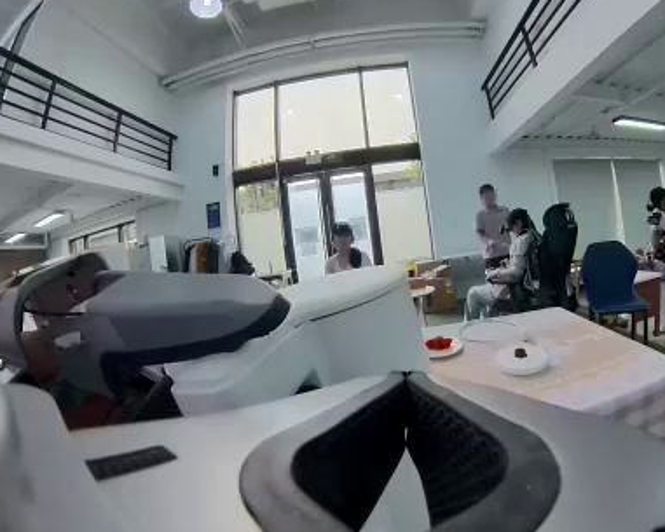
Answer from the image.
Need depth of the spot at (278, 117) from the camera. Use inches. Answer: I'd estimate 185.2 inches.
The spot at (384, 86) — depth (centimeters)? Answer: Looks like 419.0 centimeters.
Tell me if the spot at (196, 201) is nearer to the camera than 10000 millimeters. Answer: Yes.
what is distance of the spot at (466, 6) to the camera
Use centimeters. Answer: About 303.8 centimeters.
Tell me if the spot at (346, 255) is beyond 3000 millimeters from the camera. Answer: No.
